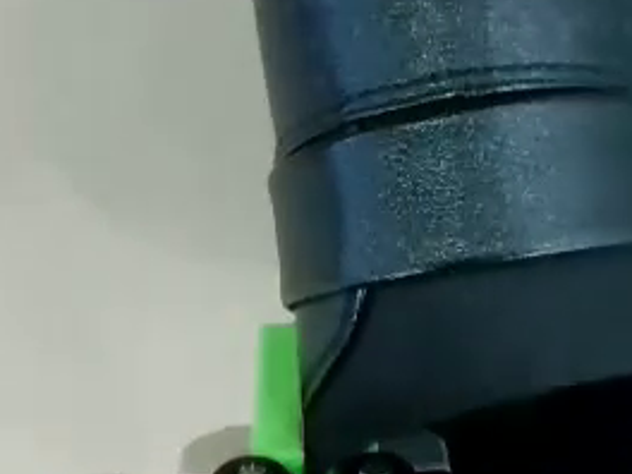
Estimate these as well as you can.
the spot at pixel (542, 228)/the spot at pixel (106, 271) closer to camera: the spot at pixel (542, 228)
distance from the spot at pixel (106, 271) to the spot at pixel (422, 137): 23.8 cm
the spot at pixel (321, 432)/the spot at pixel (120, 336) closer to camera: the spot at pixel (321, 432)
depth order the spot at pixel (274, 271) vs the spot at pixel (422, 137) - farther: the spot at pixel (274, 271)
